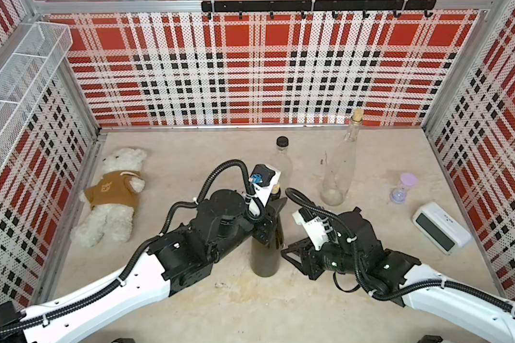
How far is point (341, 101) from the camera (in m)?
1.222
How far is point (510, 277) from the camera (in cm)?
90.1
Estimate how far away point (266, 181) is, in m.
0.589
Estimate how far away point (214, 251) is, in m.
0.563
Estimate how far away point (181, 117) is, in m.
1.271
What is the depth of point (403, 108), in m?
1.221
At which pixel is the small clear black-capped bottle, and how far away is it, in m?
(282, 142), 0.843 m
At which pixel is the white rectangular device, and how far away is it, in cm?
(429, 219), 93.1 cm
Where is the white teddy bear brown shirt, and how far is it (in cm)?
(111, 199), 98.1 cm
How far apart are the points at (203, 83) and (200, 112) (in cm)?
13.0
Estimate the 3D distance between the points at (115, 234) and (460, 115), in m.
1.072
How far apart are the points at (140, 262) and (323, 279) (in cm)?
55.0
